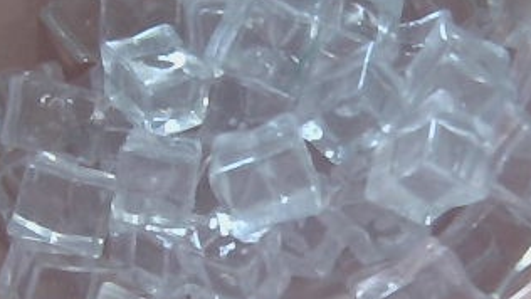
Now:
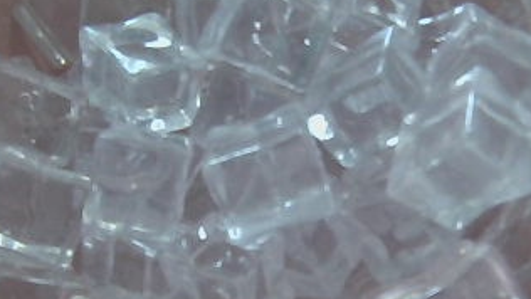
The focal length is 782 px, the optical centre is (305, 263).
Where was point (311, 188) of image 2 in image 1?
[303, 189]
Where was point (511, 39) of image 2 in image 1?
[477, 51]
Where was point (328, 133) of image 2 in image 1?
[319, 134]
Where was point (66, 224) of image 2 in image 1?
[96, 216]
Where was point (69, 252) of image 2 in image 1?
[100, 241]
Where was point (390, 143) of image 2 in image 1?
[372, 144]
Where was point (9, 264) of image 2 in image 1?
[49, 254]
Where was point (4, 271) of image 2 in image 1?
[46, 262]
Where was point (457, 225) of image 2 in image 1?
[427, 221]
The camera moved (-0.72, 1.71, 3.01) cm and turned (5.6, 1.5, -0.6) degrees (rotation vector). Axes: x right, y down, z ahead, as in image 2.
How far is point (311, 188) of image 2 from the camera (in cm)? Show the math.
Same point in image 1: (303, 189)
Lens distortion: small
Corrected for the turn = (303, 189) rotated by (-5.6, -1.5, 0.6) degrees = (283, 266)
Shift in y = 266 − 188 = 78 px
Pixels from centre = 266 − 263 = 3 px
Depth = (focal length × move down − pixels from centre × move ahead) / shift = (782 × 1.71 − 3 × 3.01) / 78 = (1337.22 − 9.03) / 78 = 1328.19 / 78 = 17.0 cm
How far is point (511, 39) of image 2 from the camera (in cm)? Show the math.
Same point in image 1: (477, 51)
Lens distortion: small
Corrected for the turn = (477, 51) rotated by (-5.6, -1.5, 0.6) degrees = (454, 134)
Shift in y = 134 − 39 = 95 px
Pixels from centre = 134 − 263 = -129 px
Depth = (focal length × move down − pixels from centre × move ahead) / shift = (782 × 1.71 − (-129) × 3.01) / 95 = (1337.22 − (-388.29)) / 95 = 1725.51 / 95 = 18.2 cm
